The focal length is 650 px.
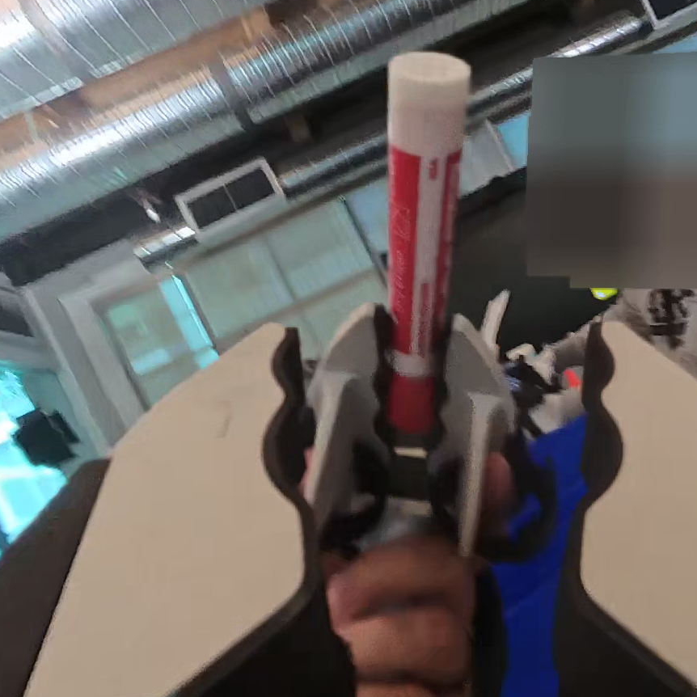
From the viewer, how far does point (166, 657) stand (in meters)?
0.067

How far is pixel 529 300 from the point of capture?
3.895m

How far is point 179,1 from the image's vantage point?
2878mm

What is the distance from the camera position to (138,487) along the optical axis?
90 mm
